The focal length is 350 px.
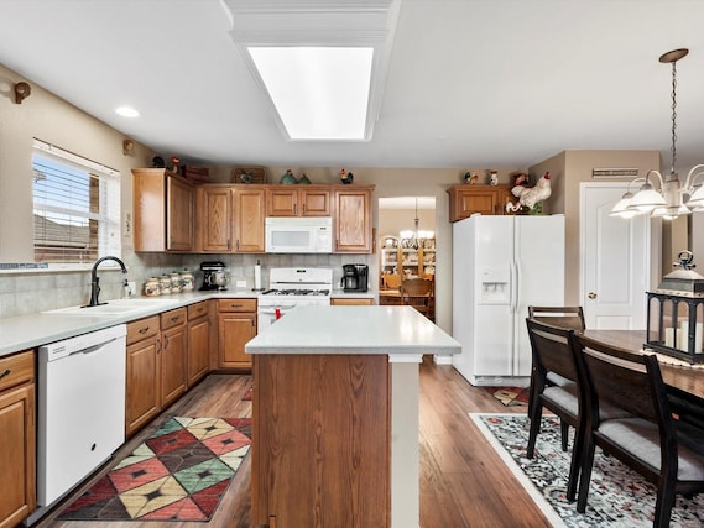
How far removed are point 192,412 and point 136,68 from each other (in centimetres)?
258

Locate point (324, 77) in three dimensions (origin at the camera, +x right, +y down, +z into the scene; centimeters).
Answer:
(-12, -79, 145)

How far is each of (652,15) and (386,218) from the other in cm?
816

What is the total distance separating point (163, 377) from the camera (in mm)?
2796

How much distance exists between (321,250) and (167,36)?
8.33 feet

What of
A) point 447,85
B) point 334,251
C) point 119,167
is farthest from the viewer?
point 334,251

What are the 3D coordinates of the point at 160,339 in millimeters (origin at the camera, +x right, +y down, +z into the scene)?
(-1540, 604, 2741)

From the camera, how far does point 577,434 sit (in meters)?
1.81

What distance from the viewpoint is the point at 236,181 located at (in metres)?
4.25

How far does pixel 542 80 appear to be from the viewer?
2.28m

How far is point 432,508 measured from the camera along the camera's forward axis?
5.94 feet

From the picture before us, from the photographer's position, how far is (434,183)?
4479 millimetres

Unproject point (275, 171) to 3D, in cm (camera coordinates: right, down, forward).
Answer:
(-98, -119, 440)

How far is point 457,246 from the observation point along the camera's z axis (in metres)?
4.19

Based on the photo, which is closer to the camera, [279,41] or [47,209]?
[279,41]

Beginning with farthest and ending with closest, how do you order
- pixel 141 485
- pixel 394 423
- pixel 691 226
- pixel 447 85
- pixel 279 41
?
pixel 691 226 > pixel 447 85 > pixel 141 485 > pixel 394 423 > pixel 279 41

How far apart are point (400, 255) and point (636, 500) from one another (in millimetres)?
7622

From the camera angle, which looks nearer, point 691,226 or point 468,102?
point 468,102

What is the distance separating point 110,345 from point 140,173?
2010 mm

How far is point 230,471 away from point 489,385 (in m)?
2.64

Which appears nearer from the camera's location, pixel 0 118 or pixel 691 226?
pixel 0 118

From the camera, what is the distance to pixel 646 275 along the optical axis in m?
3.65

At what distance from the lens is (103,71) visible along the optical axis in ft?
6.98
